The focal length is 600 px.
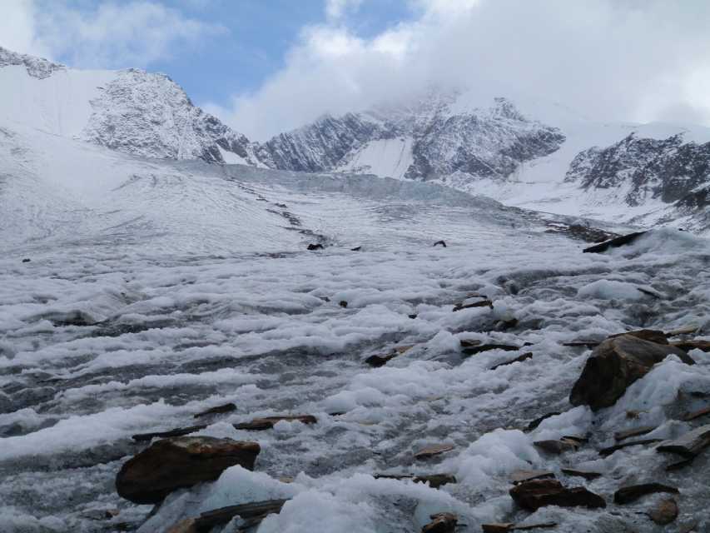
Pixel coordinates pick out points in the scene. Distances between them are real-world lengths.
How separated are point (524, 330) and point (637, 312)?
1.48 m

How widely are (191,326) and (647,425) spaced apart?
5.49m

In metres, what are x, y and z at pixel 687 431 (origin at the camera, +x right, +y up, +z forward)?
(1.92, -0.95, 3.44)

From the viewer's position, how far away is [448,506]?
9.74 ft

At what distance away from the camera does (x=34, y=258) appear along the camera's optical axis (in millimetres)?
13977

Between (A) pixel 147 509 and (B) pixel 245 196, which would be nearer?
(A) pixel 147 509

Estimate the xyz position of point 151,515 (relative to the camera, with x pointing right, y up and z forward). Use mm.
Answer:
(-1060, -1296, 3100)

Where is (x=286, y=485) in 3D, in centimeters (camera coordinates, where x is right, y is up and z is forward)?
(-36, -117, 317)

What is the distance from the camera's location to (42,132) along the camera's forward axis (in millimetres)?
42594

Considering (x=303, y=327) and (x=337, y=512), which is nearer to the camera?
(x=337, y=512)

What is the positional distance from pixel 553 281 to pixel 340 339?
4122mm

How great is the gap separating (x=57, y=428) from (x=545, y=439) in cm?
337

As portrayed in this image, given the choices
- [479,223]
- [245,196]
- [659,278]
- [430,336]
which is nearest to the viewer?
[430,336]

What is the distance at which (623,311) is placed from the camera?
7.04 meters

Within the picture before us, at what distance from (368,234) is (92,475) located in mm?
17797

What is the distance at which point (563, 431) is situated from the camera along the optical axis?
390cm

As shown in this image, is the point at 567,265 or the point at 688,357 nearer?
the point at 688,357

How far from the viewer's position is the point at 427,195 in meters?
31.6

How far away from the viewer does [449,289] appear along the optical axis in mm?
9383

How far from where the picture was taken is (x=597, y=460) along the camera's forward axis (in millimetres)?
3480

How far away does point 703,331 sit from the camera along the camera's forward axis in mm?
5766

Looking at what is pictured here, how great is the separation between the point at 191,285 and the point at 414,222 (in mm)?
15755

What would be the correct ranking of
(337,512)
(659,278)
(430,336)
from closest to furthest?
(337,512) < (430,336) < (659,278)
